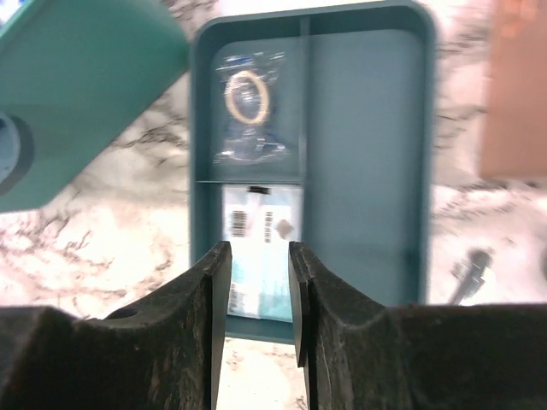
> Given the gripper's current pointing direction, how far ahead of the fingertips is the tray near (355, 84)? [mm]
approximately 126 millimeters
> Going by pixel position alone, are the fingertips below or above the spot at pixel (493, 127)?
below
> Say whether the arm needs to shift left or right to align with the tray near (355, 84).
right
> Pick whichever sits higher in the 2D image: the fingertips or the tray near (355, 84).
the tray near (355, 84)
